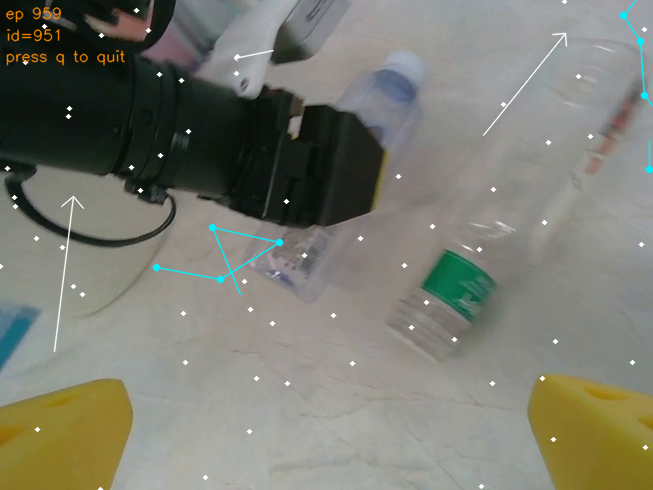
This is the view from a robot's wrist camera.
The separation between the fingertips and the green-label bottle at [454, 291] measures 0.14 metres.
